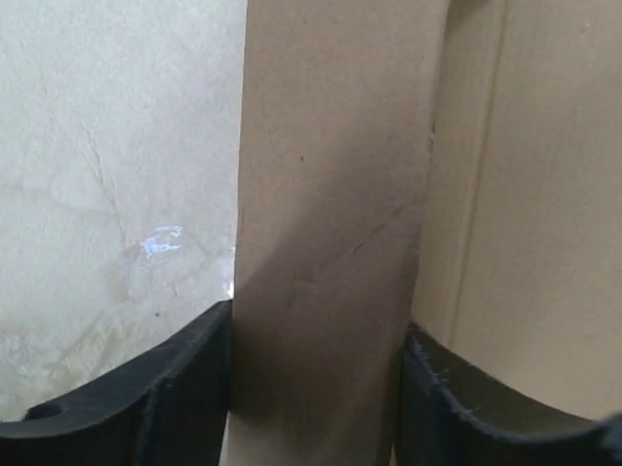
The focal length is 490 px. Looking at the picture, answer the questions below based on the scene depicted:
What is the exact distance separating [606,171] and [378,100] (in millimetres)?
121

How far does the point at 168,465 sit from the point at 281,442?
4.6 centimetres

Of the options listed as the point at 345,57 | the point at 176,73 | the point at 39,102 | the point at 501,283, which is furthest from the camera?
the point at 39,102

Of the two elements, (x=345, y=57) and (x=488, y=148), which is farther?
(x=488, y=148)

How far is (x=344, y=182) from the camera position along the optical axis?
4.28 inches

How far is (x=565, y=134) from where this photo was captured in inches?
7.05

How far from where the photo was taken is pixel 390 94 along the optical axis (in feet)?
0.34

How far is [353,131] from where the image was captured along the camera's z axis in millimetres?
106

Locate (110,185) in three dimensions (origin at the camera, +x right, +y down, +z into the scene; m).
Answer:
(-0.095, -0.023, 0.240)

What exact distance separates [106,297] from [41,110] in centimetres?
9.6

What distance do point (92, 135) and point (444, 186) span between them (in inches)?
6.46

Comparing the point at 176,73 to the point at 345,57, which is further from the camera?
the point at 176,73

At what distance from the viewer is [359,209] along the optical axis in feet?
0.36

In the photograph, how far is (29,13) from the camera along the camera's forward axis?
233 mm

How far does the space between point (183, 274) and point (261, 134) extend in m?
0.14

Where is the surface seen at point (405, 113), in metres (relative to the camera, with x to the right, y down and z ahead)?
(0.020, -0.025, 0.102)

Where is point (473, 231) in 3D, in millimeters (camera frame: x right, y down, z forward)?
(66, -1, 196)

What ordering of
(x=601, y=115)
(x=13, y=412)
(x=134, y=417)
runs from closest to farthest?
(x=134, y=417) → (x=601, y=115) → (x=13, y=412)

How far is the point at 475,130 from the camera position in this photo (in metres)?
0.19

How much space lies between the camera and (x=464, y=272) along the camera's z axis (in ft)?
0.66

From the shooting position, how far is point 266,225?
117 mm

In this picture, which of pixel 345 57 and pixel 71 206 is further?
pixel 71 206

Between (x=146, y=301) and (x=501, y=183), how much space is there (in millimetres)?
174
